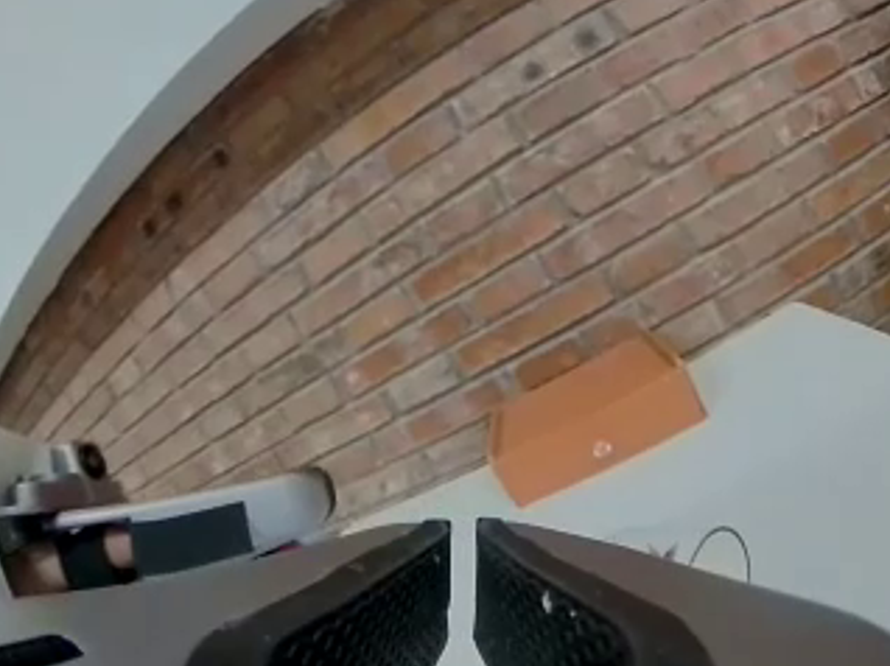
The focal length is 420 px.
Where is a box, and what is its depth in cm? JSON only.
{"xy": [594, 418], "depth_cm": 44.1}
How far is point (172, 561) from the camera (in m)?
0.117
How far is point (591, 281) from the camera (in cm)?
55.0
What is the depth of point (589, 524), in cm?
39.2
